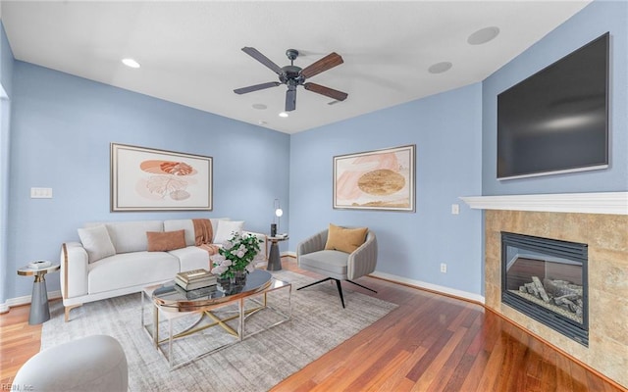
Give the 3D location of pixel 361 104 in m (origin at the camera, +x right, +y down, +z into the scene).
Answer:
(0.72, -1.39, 3.89)

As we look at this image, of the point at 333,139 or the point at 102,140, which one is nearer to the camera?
the point at 102,140

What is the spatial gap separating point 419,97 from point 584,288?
273cm

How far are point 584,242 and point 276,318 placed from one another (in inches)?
106

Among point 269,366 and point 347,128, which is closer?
point 269,366

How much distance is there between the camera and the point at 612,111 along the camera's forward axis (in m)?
1.79

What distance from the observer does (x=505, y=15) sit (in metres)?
2.02

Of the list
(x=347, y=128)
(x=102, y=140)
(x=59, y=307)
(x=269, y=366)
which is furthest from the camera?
(x=347, y=128)

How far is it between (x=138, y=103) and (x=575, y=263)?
16.9 feet

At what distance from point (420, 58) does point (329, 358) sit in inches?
114

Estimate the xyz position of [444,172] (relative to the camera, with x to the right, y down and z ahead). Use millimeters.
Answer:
(1724, -306, 3408)

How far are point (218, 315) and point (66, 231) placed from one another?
2161 millimetres

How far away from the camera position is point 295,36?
2295mm

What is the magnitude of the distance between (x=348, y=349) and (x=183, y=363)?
1.25 m

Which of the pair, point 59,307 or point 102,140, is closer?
point 59,307

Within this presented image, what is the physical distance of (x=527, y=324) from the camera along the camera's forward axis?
2420mm

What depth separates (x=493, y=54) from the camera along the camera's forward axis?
101 inches

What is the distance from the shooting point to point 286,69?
7.62ft

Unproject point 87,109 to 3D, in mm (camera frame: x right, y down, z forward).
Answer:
(-2811, -1079, 3193)

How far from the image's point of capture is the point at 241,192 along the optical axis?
15.7 feet

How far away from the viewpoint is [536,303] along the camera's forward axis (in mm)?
2379

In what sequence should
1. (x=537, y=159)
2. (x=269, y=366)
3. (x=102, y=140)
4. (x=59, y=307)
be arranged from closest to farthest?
1. (x=269, y=366)
2. (x=537, y=159)
3. (x=59, y=307)
4. (x=102, y=140)

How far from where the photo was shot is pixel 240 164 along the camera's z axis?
4789 mm
